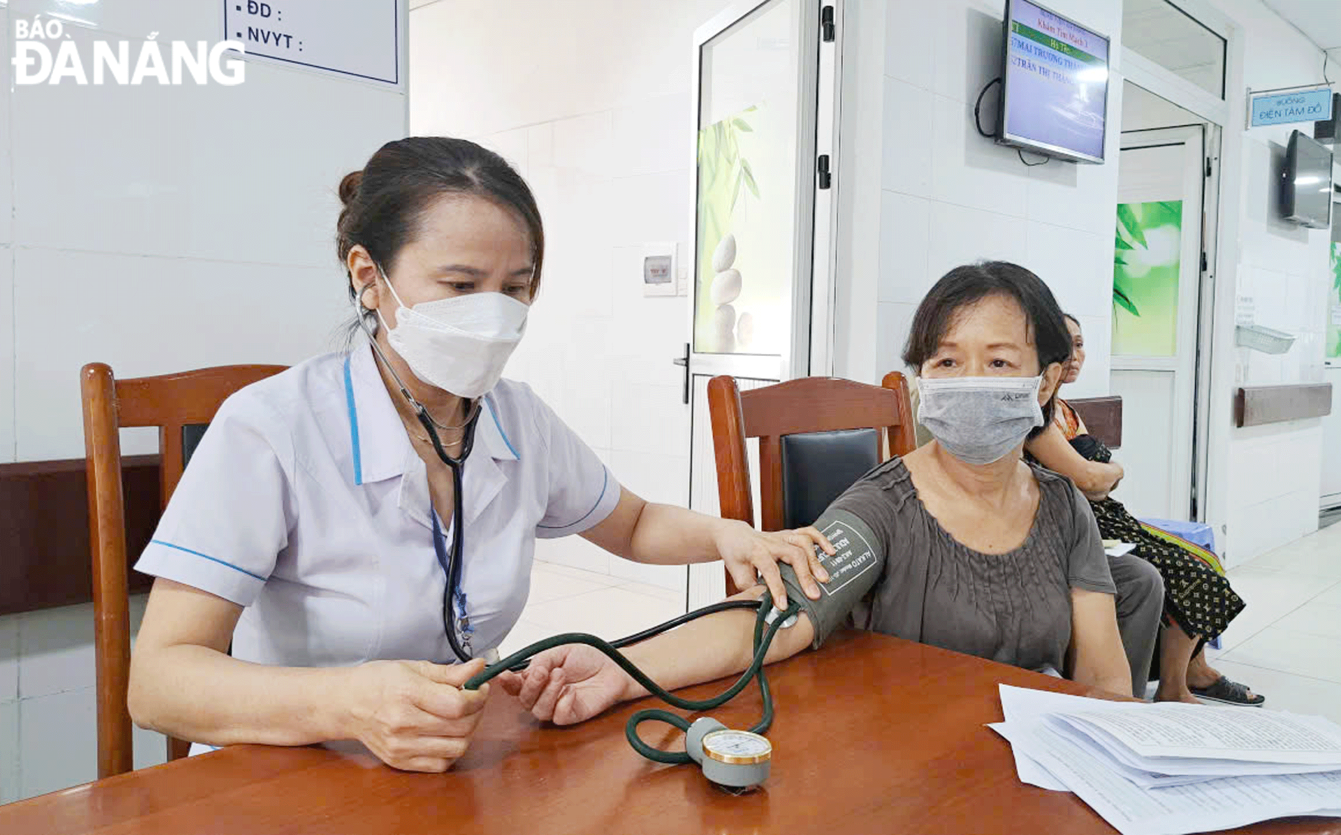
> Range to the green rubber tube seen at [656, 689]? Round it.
Its depth is about 108 cm.
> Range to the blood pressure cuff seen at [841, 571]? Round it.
Its depth is about 134 cm.
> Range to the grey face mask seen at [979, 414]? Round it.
Its depth is about 143 cm.
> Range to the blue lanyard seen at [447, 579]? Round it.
Its depth is about 122 cm.
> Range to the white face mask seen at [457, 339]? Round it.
Its depth is about 122 cm.
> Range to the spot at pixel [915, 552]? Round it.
Its depth is about 142 cm.
